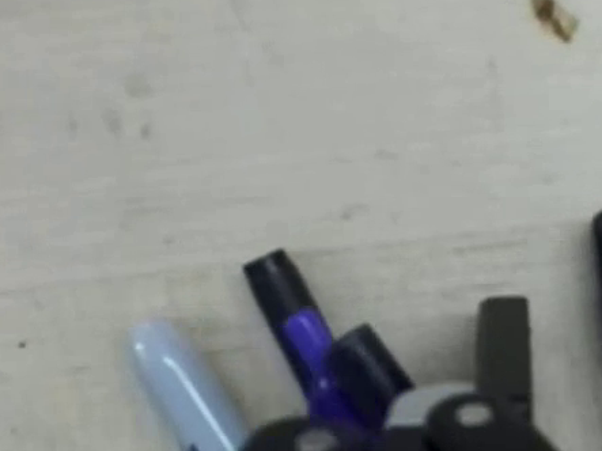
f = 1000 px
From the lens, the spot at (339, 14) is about 16.9 centimeters away.
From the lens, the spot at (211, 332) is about 18.3 centimeters away.
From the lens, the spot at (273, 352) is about 18.0 centimeters away.
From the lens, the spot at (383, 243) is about 17.2 centimeters away.
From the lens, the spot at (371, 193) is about 17.2 centimeters away.
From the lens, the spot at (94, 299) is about 18.7 centimeters away.
